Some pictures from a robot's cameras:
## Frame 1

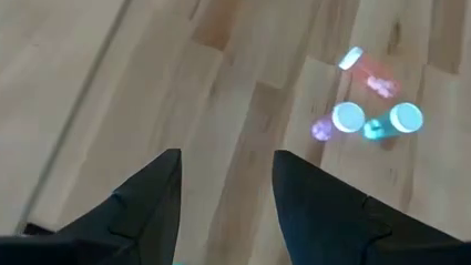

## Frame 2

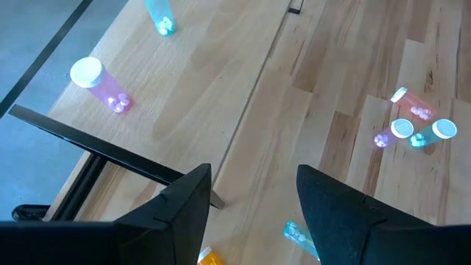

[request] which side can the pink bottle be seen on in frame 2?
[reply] left
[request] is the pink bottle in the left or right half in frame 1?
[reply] right
